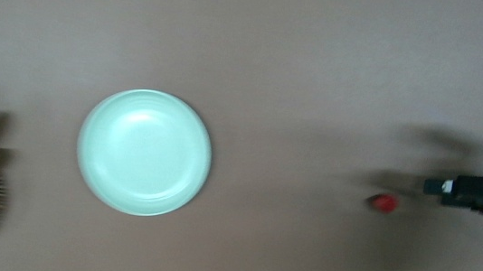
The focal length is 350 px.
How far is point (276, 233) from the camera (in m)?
0.599
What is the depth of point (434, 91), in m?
0.548
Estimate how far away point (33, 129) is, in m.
0.558
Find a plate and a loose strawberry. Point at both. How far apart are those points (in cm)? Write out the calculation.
Plate: at (144, 151), depth ≈ 55.9 cm
Loose strawberry: at (383, 202), depth ≈ 57.4 cm
Difference in the image plane ≈ 40.0 cm
Depth difference = 57.4 - 55.9 = 1.5 cm
Total distance = √(difference in the image plane² + depth difference²) = √(40.0² + 1.5²) = 40.0 cm
